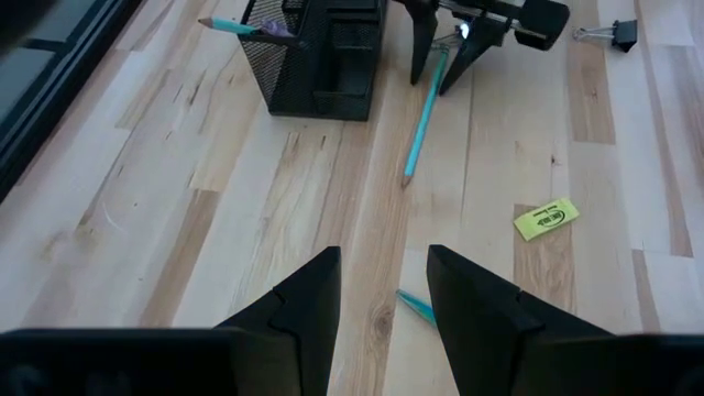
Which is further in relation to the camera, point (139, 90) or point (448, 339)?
point (139, 90)

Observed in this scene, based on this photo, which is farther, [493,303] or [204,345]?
[493,303]

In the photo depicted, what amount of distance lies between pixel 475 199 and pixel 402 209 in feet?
0.215

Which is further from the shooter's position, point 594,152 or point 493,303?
point 594,152

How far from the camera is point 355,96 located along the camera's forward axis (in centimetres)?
33.8

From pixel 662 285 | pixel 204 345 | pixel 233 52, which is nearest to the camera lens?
pixel 204 345

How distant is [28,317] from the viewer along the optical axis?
0.989 ft

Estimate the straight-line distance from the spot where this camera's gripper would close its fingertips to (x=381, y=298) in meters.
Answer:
0.183

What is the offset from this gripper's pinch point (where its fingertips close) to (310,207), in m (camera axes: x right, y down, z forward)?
(-0.050, -0.014, 0.215)

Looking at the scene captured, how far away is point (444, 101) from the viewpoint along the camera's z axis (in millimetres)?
366

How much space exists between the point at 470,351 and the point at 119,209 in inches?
14.45

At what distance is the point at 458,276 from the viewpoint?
0.082 m

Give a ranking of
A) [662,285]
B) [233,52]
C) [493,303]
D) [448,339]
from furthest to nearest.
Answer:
[233,52] → [662,285] → [448,339] → [493,303]

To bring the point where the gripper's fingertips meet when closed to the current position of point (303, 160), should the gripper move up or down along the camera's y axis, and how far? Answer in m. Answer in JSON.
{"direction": "up", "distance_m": 0.060}

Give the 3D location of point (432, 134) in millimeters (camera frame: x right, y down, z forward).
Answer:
(77, -66, 349)

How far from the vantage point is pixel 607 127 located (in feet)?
1.102

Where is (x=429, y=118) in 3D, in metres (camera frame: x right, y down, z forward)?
(0.075, -0.084, 0.358)

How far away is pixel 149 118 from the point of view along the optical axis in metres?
0.391

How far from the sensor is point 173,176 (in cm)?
35.4

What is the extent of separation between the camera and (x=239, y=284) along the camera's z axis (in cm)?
29.9

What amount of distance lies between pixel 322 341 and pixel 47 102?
48.2 cm

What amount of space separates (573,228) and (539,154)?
7.5 cm

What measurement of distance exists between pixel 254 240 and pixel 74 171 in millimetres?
221

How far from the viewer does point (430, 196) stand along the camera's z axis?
319 millimetres

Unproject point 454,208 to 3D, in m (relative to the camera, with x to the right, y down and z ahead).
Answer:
(0.088, 0.006, 0.312)

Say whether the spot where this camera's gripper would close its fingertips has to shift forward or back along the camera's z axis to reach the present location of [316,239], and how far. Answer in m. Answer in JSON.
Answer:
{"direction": "forward", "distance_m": 0.201}

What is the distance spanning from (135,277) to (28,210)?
0.495 feet
